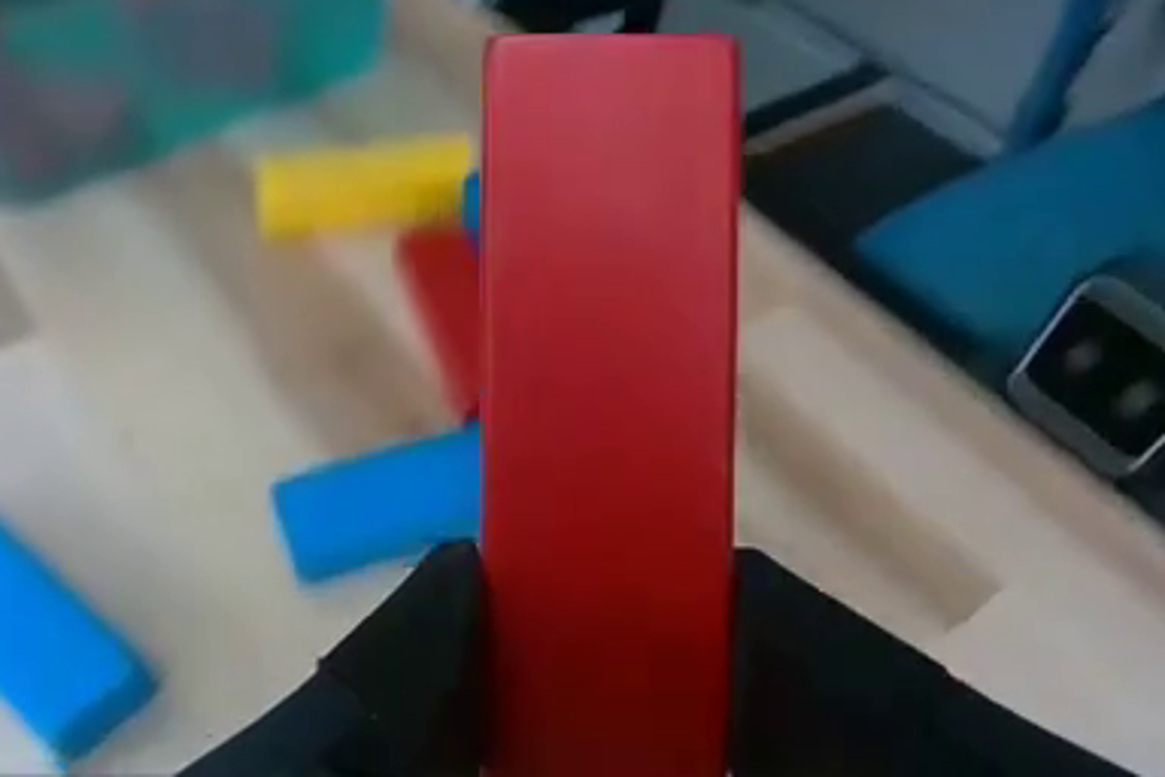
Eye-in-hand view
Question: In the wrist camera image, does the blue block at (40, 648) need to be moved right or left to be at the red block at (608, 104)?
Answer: Right.

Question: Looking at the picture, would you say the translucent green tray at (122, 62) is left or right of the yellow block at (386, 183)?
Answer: Left.

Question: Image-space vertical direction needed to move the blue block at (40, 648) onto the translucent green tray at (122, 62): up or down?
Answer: Up.

